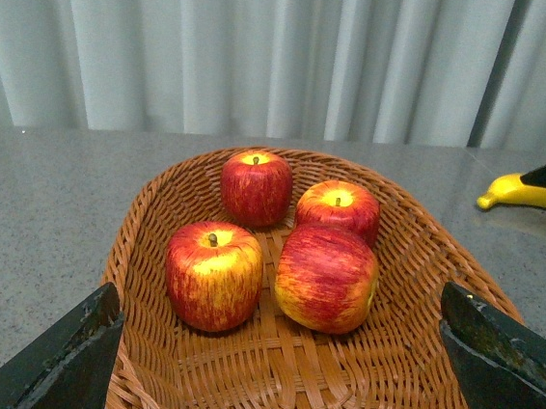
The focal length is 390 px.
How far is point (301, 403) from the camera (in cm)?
22.2
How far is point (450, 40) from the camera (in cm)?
58.9
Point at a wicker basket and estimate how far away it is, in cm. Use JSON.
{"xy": [270, 375], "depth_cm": 23.8}
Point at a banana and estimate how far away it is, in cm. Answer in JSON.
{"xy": [514, 189], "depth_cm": 45.4}
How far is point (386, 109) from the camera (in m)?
0.63
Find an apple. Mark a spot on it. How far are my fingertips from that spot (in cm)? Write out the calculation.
Where the fingertips would meet: pixel (272, 288), depth: about 10.2 cm
Apple: pixel (214, 259), depth: about 23.8 cm
Forward = object depth - fingertip depth = 23.8 - 10.2 = 13.6 cm
Right of the fingertips: about -2.4 cm
Down from the fingertips: about 1.0 cm
Distance = sqrt(forward^2 + right^2 + down^2) = sqrt(13.6^2 + (-2.4)^2 + 1.0^2) = 13.8 cm
